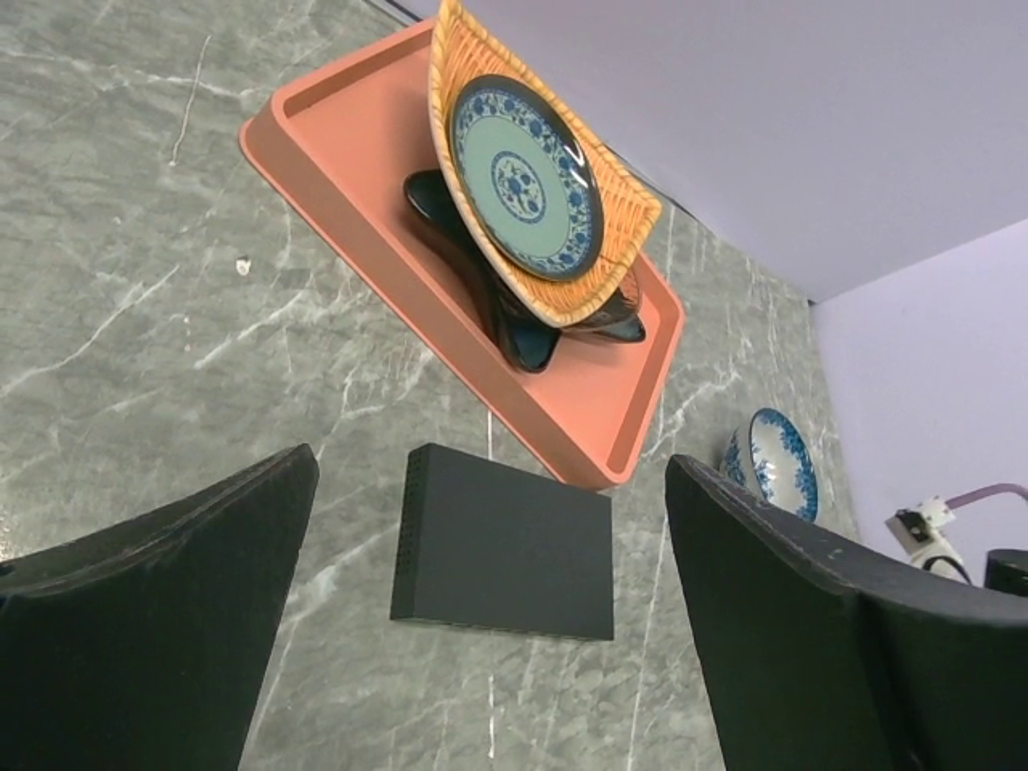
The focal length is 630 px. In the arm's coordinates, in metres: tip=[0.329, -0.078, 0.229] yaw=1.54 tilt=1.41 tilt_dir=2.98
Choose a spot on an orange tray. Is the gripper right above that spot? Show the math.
Orange tray: pixel (338, 137)
Going straight down, the gripper lands at: (206, 583)
Gap right in the image ≈ 0.009 m
Gap up in the image ≈ 0.283 m
Image right, in the arm's axes = (cos(yaw), sin(yaw)) = (cos(1.54), sin(1.54)) = (0.031, 1.000)
Image up, in the arm's axes = (-sin(yaw), cos(yaw)) = (-1.000, 0.031)
Move = gap right · image right + gap up · image up = 0.009 · (0.031, 1.000) + 0.283 · (-1.000, 0.031) = (-0.283, 0.018) m
Goal = tip + move = (0.329, -0.078) + (-0.283, 0.018) = (0.046, -0.060) m
Distance to move = √((-0.283)² + 0.018²) = 0.284 m
Lined up (within 0.02 m)? 0.284 ≥ 0.02, so no
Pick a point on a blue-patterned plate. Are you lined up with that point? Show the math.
Blue-patterned plate: pixel (519, 159)
Going straight down, the gripper lands at: (206, 583)
Gap right in the image ≈ 0.124 m
Gap up in the image ≈ 0.304 m
Image right, in the arm's axes = (cos(yaw), sin(yaw)) = (cos(1.54), sin(1.54)) = (0.031, 1.000)
Image up, in the arm's axes = (-sin(yaw), cos(yaw)) = (-1.000, 0.031)
Move = gap right · image right + gap up · image up = 0.124 · (0.031, 1.000) + 0.304 · (-1.000, 0.031) = (-0.300, 0.133) m
Goal = tip + move = (0.329, -0.078) + (-0.300, 0.133) = (0.029, 0.055) m
Distance to move = √((-0.300)² + 0.133²) = 0.328 m
Lined up (within 0.02 m)? 0.328 ≥ 0.02, so no
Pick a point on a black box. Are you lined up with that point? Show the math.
Black box: pixel (505, 546)
Going straight down, the gripper lands at: (206, 583)
Gap right in the image ≈ 0.160 m
Gap up in the image ≈ 0.041 m
Image right, in the arm's axes = (cos(yaw), sin(yaw)) = (cos(1.54), sin(1.54)) = (0.031, 1.000)
Image up, in the arm's axes = (-sin(yaw), cos(yaw)) = (-1.000, 0.031)
Move = gap right · image right + gap up · image up = 0.160 · (0.031, 1.000) + 0.041 · (-1.000, 0.031) = (-0.036, 0.161) m
Goal = tip + move = (0.329, -0.078) + (-0.036, 0.161) = (0.293, 0.083) m
Distance to move = √((-0.036)² + 0.161²) = 0.165 m
Lined up (within 0.02 m)? 0.165 ≥ 0.02, so no
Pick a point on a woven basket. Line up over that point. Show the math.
Woven basket: pixel (466, 52)
Going straight down, the gripper lands at: (206, 583)
Gap right in the image ≈ 0.058 m
Gap up in the image ≈ 0.339 m
Image right, in the arm's axes = (cos(yaw), sin(yaw)) = (cos(1.54), sin(1.54)) = (0.031, 1.000)
Image up, in the arm's axes = (-sin(yaw), cos(yaw)) = (-1.000, 0.031)
Move = gap right · image right + gap up · image up = 0.058 · (0.031, 1.000) + 0.339 · (-1.000, 0.031) = (-0.337, 0.069) m
Goal = tip + move = (0.329, -0.078) + (-0.337, 0.069) = (-0.008, -0.009) m
Distance to move = √((-0.337)² + 0.069²) = 0.344 m
Lined up before moving (within 0.02 m)? 0.344 ≥ 0.02, so no
